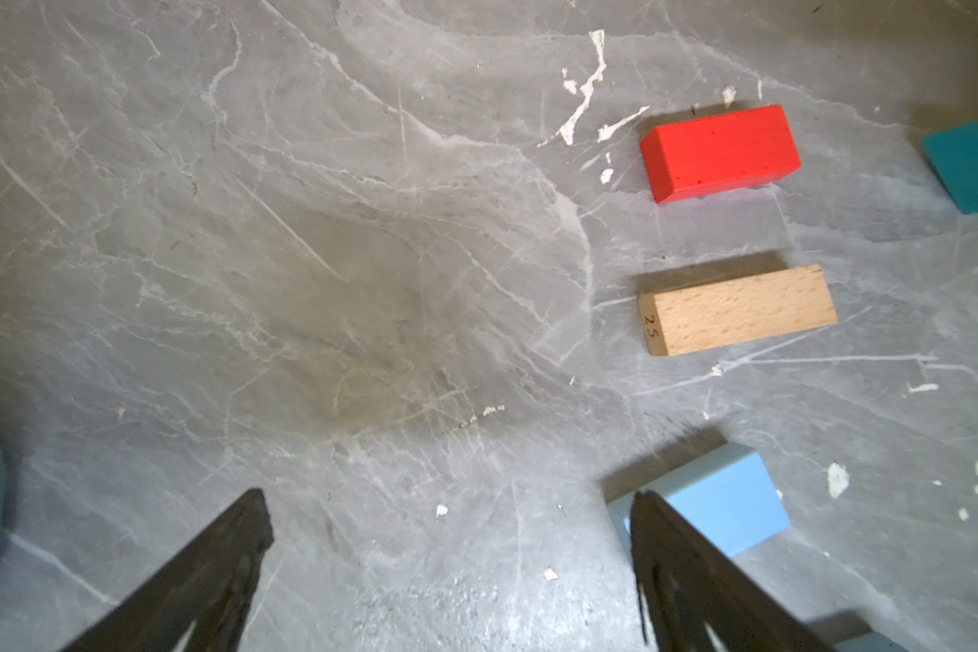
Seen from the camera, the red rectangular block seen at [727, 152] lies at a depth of 17.0 centimeters.
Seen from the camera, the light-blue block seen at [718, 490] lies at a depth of 14.9 centimeters.
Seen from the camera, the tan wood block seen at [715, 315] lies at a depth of 16.0 centimeters.
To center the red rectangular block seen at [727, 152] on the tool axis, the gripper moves 12.4 centimeters right and 6.3 centimeters up.
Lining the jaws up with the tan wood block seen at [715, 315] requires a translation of 11.1 centimeters right and 0.9 centimeters up.
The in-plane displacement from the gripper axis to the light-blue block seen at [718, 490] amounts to 10.5 centimeters right and 4.2 centimeters down.
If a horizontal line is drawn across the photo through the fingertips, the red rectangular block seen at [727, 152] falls above it.
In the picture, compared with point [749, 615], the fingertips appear higher.
